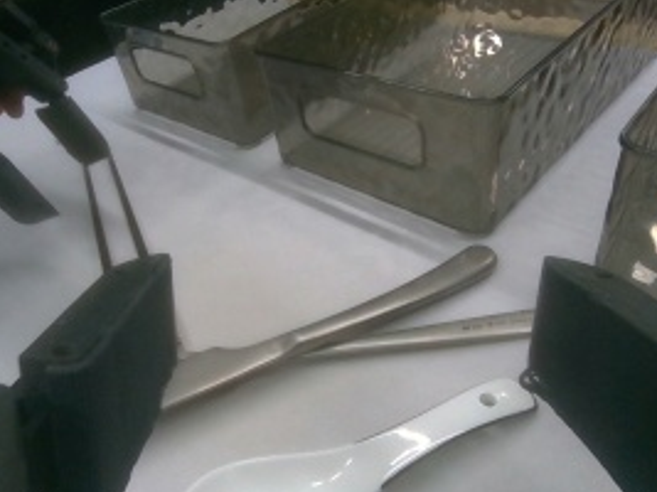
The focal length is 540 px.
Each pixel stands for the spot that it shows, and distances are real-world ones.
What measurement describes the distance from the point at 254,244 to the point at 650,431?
0.785 ft

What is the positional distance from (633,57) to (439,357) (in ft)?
0.846

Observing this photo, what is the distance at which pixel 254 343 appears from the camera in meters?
0.244

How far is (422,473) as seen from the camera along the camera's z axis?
19.1 centimetres

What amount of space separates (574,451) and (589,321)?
0.421 ft

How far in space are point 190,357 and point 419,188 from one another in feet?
0.469

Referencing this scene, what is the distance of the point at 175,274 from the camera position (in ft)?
0.938

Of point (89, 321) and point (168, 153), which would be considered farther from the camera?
point (168, 153)

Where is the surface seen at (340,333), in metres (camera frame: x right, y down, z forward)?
(0.005, 0.038, 0.232)

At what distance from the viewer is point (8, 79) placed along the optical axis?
276mm

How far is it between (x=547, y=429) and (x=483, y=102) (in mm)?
131

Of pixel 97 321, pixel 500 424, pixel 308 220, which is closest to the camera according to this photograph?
pixel 97 321

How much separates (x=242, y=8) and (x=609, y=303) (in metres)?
0.499

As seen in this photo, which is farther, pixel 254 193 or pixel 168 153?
pixel 168 153

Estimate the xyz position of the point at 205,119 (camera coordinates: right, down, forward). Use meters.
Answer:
(-0.090, -0.092, 0.386)

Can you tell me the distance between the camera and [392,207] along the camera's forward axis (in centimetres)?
30.5

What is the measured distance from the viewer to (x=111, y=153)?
0.397m

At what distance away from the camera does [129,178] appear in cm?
36.6

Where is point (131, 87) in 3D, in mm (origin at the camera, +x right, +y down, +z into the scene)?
(-163, -131, 434)

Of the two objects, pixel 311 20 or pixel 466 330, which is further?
pixel 311 20

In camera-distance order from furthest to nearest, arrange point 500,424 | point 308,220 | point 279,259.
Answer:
point 308,220 → point 279,259 → point 500,424

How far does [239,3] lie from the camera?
1.648ft

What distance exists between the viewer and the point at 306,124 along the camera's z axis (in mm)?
314
